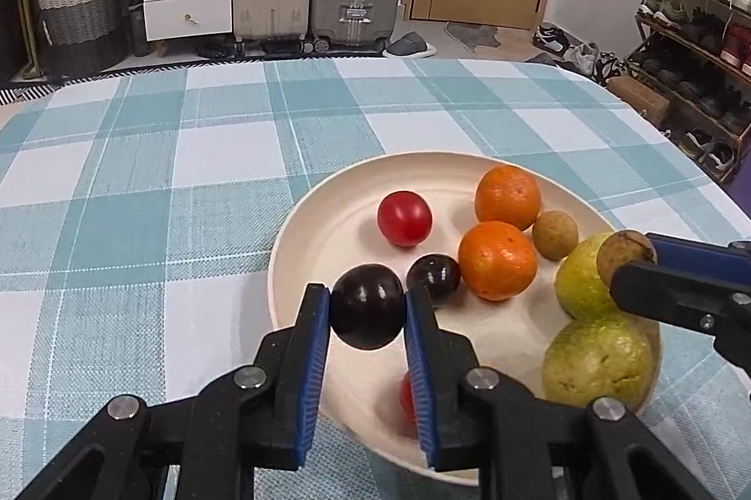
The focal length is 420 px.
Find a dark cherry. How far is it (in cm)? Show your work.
Pixel: (436, 277)
Edge pixels: (413, 263), (458, 289)
Span in the image = √((458 − 413)² + (289 − 263)²) = 52 px
Real span ≈ 2.9 cm
Distance from the camera = focal length × real span / span in the image = 420 × 2.9 / 52 = 23.4 cm
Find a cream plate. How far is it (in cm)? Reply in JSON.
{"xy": [310, 240], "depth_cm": 24.2}
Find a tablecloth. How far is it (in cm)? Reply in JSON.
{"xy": [140, 185], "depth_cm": 28.5}
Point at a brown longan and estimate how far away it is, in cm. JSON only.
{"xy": [624, 251], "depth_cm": 16.2}
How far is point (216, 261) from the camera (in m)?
0.241
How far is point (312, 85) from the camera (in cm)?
43.2
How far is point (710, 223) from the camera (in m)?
0.324
